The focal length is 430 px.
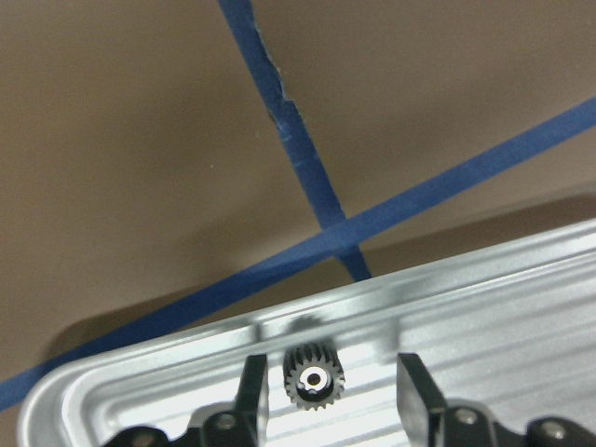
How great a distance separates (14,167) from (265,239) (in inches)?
3.64

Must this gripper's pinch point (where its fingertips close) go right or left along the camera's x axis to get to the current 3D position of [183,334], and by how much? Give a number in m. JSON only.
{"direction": "left", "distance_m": 0.055}

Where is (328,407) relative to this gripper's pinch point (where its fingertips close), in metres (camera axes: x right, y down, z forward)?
(-0.001, 0.014, 0.008)

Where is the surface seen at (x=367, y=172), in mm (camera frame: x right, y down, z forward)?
(25, -19, 161)

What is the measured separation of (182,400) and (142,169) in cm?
8.8

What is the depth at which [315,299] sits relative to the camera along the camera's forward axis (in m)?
0.160

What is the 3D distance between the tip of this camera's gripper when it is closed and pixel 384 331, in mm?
27

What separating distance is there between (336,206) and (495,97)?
7.1cm

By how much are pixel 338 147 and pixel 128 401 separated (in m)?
0.123

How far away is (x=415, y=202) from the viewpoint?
0.163 meters

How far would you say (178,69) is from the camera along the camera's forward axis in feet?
0.497

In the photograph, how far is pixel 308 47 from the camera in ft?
0.502

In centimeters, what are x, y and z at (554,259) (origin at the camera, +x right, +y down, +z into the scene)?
(9.8, 1.4, 16.6)

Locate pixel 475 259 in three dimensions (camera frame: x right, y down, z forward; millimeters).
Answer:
(66, 13, 163)

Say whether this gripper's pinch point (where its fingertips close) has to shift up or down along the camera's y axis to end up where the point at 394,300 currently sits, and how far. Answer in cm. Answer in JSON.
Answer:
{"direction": "up", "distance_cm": 2.9}

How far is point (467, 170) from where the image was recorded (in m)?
0.163

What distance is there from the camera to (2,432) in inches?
6.50

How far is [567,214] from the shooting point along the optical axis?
0.550ft

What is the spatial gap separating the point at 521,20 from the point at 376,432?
6.49 inches

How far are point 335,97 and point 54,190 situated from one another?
0.106 metres

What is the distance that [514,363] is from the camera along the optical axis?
17.1 centimetres

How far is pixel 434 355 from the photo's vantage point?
16.8cm
